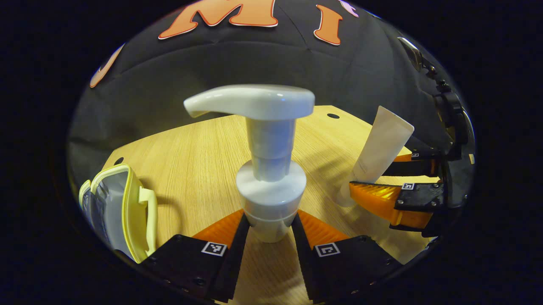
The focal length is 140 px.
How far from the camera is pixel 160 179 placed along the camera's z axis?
25.0 centimetres

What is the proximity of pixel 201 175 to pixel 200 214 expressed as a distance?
10.5 cm

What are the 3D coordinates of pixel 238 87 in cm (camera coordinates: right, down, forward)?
(-1.4, -3.2, 4.9)

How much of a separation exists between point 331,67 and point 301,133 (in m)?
0.420

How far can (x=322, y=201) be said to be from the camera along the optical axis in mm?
222

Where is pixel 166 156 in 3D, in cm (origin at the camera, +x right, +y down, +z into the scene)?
(-30.9, 0.7, 31.6)

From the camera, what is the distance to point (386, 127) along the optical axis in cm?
11.2

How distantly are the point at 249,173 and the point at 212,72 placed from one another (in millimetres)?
440

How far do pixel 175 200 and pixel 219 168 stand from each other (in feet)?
0.436

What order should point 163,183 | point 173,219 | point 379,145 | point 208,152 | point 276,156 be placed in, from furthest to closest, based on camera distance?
point 208,152 > point 163,183 > point 173,219 > point 379,145 > point 276,156

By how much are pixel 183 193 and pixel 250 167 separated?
0.229 m

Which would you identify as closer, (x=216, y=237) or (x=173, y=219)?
(x=216, y=237)

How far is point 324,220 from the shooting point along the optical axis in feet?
0.628

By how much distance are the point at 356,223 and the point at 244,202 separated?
21.8cm

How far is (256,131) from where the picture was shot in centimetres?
6.2

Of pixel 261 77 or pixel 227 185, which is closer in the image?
pixel 227 185

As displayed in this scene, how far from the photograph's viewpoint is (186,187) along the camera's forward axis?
241mm

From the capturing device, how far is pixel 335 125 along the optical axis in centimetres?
45.8

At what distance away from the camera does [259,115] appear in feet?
0.172

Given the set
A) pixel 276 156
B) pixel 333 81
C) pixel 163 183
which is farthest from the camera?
pixel 333 81

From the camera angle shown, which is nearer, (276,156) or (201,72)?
(276,156)

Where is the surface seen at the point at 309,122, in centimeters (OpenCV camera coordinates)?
(13.5, -13.3, 46.0)

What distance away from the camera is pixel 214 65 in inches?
12.59
